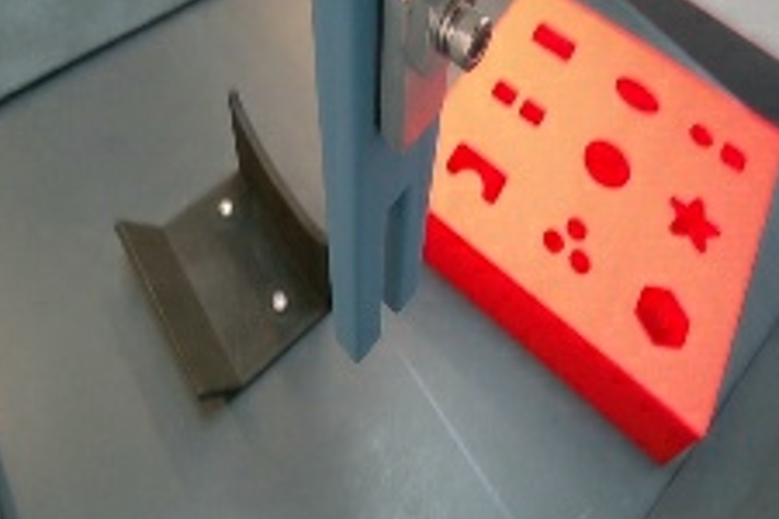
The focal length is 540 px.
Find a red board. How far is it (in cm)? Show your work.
Position in the image: (600, 198)
Opposite edges: (523, 342), (702, 79)
Size in the image = sqrt((702 - 523)^2 + (342 - 79)^2) = 318 px
Actual size: about 23.8 cm
Distance from the camera = focal length * actual size / size in the image = 540 * 23.8 / 318 = 40.4 cm
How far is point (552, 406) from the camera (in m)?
0.374
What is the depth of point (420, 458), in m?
0.355
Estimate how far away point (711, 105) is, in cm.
44.0
